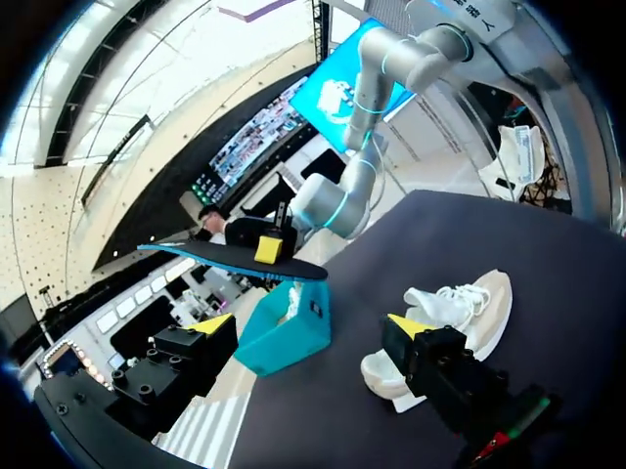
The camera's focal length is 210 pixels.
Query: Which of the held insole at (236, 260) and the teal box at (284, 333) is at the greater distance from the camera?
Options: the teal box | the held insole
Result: the teal box
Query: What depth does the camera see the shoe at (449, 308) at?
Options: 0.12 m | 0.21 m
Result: 0.21 m
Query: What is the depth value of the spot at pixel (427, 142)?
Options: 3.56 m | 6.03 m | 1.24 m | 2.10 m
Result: 3.56 m
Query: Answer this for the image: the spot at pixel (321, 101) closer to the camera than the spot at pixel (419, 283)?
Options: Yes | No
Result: No
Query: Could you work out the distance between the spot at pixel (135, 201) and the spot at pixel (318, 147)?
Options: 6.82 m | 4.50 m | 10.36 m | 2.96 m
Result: 6.82 m
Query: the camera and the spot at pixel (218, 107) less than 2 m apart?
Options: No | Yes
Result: No
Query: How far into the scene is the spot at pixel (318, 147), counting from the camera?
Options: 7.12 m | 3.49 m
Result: 7.12 m
